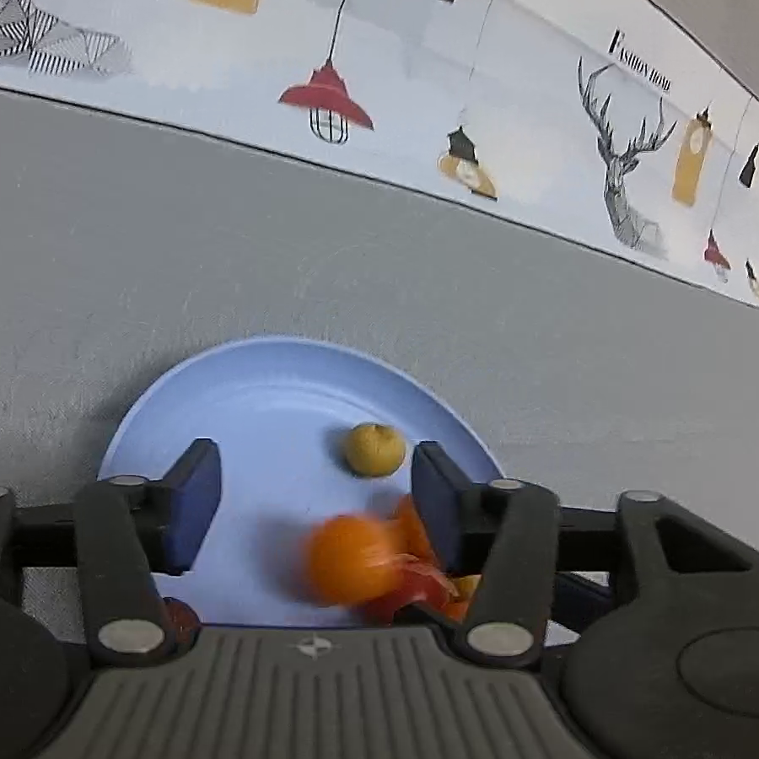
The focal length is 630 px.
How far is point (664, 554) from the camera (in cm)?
7.9
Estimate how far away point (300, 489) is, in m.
0.26
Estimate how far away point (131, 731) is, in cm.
4.6
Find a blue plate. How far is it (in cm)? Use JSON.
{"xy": [279, 402], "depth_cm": 27.5}
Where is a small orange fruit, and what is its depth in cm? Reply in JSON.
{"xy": [349, 551], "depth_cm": 21.5}
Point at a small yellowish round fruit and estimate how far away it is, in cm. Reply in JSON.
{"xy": [373, 448], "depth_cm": 26.7}
